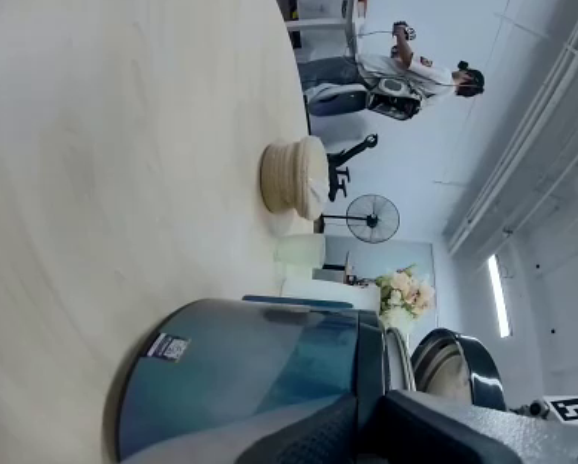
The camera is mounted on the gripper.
how far away is the point at (174, 293) from the camera in this shot
Reply in plain English.
Answer:
Roughly 229 mm.
Would you say the point at (321, 194) sits under 200 mm away from the camera? Reply YES or NO.
Answer:
NO
ok so the point at (158, 301) and the point at (461, 305), which one is further away from the camera in this shot
Reply in plain English.
Answer:
The point at (461, 305) is the more distant one.
Camera-to-point at (510, 171) range? Reply in plain English.
Answer:
Around 1974 mm.
Find the distance between the point at (382, 298) and the camera. Reply in plain English.
Answer:
455 mm from the camera.
Depth reading at the point at (541, 240)? Reply in plain English.
Answer:
It's 2050 mm away.
